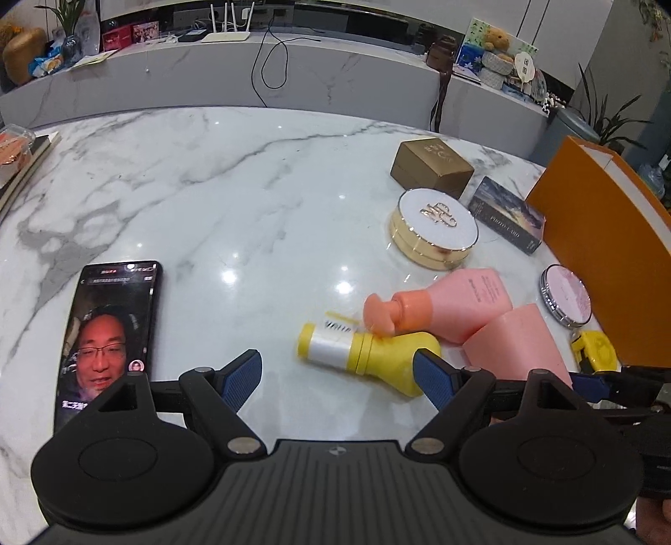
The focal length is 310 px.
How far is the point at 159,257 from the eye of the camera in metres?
0.211

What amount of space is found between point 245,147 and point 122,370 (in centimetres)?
25.3

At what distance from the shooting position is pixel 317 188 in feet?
0.925

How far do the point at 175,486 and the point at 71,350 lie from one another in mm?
176

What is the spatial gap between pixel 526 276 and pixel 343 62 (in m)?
1.127

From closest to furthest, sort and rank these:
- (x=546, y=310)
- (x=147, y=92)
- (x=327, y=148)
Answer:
(x=546, y=310), (x=327, y=148), (x=147, y=92)

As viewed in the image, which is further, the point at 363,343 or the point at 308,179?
the point at 308,179

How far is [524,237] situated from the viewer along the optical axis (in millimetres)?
275

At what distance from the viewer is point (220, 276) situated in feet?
0.691

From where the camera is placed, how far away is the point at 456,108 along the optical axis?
1.131 metres

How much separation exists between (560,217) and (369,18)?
1366 millimetres

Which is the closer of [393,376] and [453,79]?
[393,376]

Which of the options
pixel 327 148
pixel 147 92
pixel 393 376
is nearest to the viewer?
pixel 393 376

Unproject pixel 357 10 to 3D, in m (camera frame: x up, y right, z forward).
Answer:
(1.205, 0.093, 1.019)

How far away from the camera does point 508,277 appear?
25.8 centimetres

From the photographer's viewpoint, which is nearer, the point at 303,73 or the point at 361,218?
the point at 361,218

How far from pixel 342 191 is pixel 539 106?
1.536 meters

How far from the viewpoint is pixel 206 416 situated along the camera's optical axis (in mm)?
69

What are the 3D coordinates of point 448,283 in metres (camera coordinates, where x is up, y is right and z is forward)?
(-0.003, 0.072, 0.192)

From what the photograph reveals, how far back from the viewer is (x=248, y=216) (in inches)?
9.76

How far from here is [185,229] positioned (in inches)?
9.08

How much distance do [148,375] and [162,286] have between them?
66 mm

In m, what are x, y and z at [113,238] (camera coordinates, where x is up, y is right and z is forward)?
(0.034, -0.187, 0.213)
